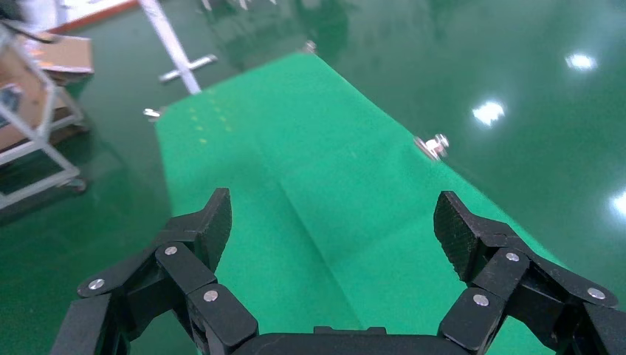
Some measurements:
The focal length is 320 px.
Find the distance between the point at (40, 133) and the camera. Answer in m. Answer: roughly 1.60 m
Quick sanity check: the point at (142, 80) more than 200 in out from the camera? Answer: no
